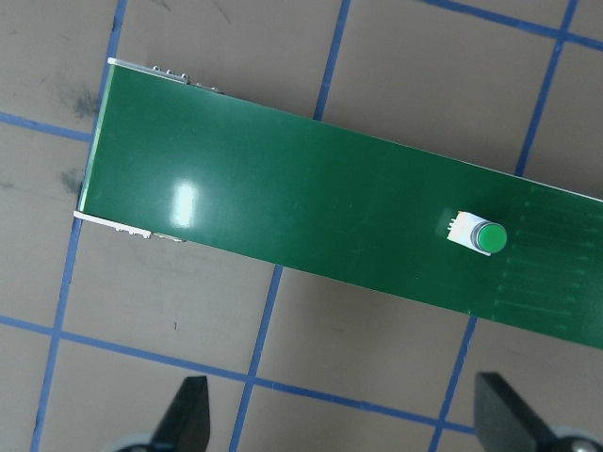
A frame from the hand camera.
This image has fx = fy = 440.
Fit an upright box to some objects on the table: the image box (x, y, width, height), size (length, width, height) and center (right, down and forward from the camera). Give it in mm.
- white bottle with green cap: [448, 211, 59, 45]; [32, 31, 63]; [161, 6, 404] mm

